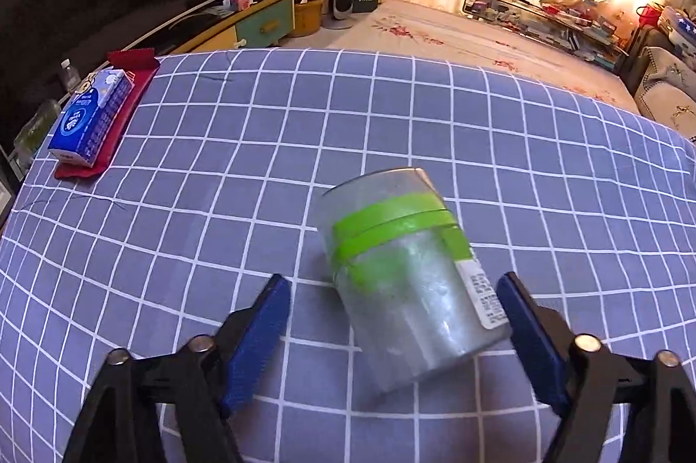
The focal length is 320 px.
* **the foil cup at pixel (413, 277) z distance from camera:** 3.4 in.
* **breadth of the foil cup at pixel (413, 277):** 1.7 in.
* **viewer distance to the checked cloth at pixel (186, 189):** 5.9 in.
